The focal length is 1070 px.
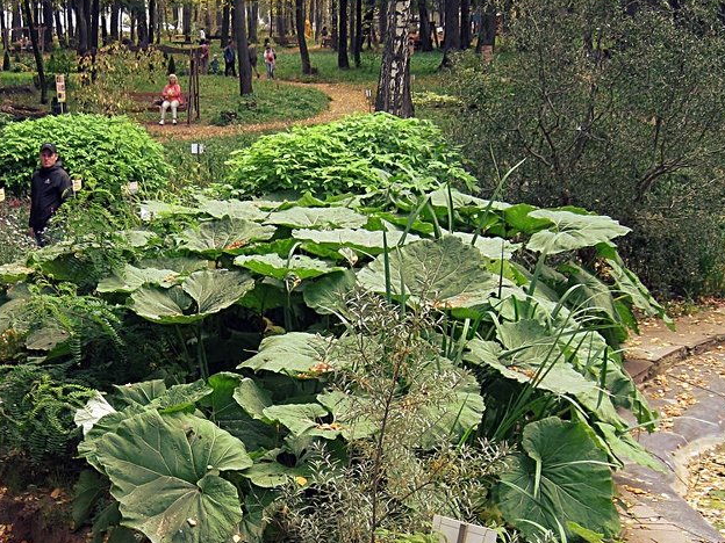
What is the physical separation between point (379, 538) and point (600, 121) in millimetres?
5565

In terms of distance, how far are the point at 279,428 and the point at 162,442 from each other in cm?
53

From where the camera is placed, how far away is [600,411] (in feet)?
14.6

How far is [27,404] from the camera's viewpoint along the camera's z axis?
4.31 m

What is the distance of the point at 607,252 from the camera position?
6217mm

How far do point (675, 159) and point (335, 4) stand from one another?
3620 centimetres

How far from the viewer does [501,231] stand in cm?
605

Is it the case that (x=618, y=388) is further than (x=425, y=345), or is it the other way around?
(x=618, y=388)

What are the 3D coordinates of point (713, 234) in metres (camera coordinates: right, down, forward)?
(2.74, -0.29, 8.63)

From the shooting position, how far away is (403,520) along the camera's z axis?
136 inches

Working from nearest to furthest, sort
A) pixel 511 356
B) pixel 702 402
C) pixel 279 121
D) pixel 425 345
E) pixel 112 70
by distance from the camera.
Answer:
pixel 425 345
pixel 511 356
pixel 702 402
pixel 112 70
pixel 279 121

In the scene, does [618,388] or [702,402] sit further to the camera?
[702,402]

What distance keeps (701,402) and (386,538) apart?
380 cm

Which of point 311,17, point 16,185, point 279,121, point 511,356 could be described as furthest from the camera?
point 311,17

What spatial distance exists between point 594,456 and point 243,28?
2326cm

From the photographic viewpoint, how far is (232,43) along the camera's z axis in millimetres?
38296

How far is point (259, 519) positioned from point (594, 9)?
6015 millimetres

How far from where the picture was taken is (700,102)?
802 cm

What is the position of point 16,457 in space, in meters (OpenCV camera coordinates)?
(-1.46, 0.79, 4.39)

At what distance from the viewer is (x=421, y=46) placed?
134ft

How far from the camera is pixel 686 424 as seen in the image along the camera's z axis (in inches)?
245

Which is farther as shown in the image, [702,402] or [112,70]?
[112,70]

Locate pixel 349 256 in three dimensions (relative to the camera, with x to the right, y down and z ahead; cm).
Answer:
(-6, -6, 478)
